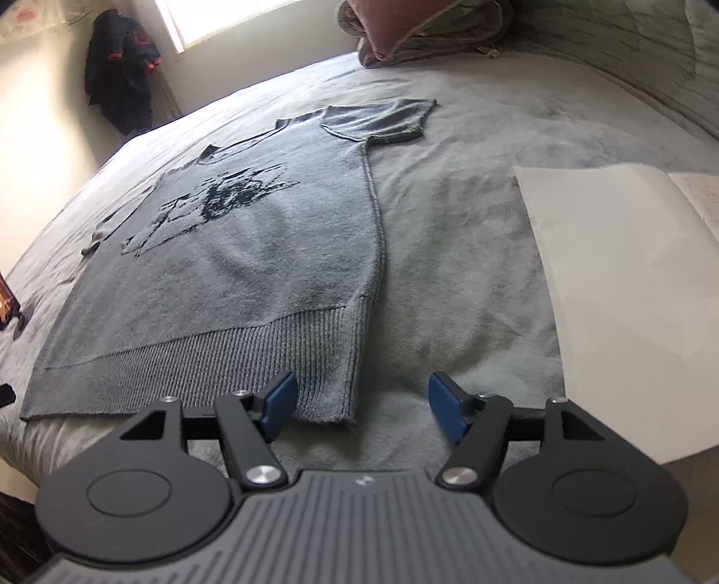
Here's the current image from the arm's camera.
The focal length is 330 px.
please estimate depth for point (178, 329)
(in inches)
Its depth is about 8.8 in.
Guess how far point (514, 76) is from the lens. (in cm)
Somewhere near 44.3 cm.
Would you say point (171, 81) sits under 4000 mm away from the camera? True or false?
true
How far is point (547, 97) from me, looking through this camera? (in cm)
Close to 35.2 cm.
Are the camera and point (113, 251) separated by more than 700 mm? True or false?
false
